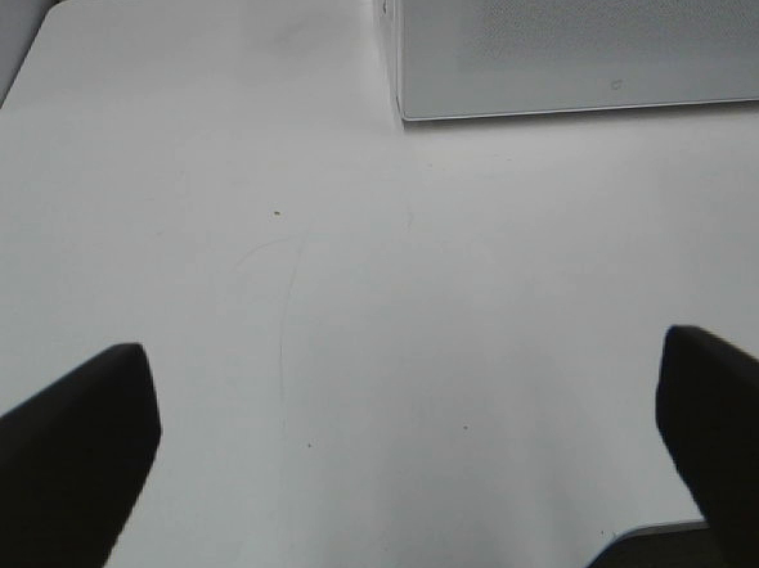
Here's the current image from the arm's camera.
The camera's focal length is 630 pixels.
### how do i move the hand so it points straight at the microwave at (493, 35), left/right and up/down
(in cm) Digits only. Use signs: + is left and down.
-6.8, -4.4

### How far should the end effector advance along its axis to be level with the microwave? (in cm) Digits only.
39.2

